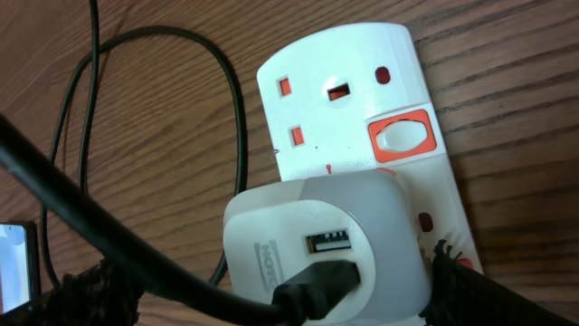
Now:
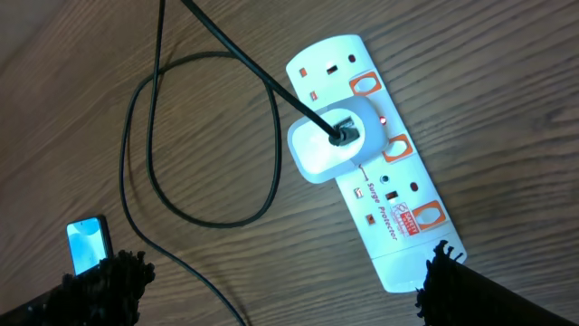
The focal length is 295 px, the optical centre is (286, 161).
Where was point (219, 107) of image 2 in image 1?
[169, 115]
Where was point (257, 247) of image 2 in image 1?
out of view
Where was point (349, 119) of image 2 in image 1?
[343, 235]
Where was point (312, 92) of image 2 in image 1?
[295, 129]
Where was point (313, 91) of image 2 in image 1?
[297, 128]
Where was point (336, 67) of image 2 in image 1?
[347, 88]
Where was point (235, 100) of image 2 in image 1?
[191, 110]
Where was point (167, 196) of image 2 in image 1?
hidden
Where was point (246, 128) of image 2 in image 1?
[200, 156]
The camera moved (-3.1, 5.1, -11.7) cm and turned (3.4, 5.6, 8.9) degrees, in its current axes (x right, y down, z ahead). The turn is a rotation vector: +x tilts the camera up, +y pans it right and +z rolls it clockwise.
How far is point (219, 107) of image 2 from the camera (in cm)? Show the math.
In image 1: (169, 115)
Lens distortion: small
With the camera's turn undone = (169, 115) rotated by (-3.4, -5.6, -8.9) degrees = (130, 153)
Shift in x = 130 - 219 = -89 px
Pixels from centre = 130 - 286 = -156 px
Depth = (focal length · move right - pixels from centre · move ahead) / shift = (295 · (-3.1) - (-156) · (-11.7)) / (-89) = (-914.5 - 1825.2) / (-89) = -2739.7 / (-89) = 30.8 cm
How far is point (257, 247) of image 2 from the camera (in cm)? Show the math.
In image 1: out of view, so can't triangulate
Depth by eye ≈ 29.8 cm
